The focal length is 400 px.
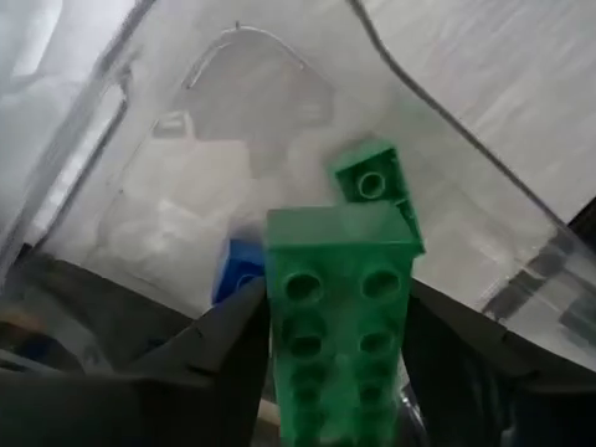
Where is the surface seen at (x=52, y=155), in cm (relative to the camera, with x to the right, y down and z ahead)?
(-12.0, -3.3, 19.1)

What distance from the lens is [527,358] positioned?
6.4cm

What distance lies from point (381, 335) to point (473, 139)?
0.548ft

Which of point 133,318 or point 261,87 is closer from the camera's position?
point 261,87

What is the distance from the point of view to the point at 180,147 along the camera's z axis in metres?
0.199

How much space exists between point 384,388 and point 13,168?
0.648ft

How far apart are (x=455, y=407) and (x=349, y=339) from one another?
2.6 cm

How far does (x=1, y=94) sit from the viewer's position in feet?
0.581

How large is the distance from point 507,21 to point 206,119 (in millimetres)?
154

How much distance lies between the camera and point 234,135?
0.202 metres

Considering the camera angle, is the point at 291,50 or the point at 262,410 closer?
the point at 291,50

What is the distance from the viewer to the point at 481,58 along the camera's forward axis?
205mm

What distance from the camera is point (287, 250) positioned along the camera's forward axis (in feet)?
0.273

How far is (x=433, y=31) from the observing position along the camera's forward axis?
0.196m

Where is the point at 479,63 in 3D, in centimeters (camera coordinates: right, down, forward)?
(9.2, -8.0, 20.6)

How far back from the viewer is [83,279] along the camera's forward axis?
0.693 feet

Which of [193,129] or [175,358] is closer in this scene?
[175,358]

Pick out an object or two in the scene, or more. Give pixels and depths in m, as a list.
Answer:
- blue block [241,266]: 0.209 m
- long green block [342,312]: 0.089 m
- small green block [370,185]: 0.204 m
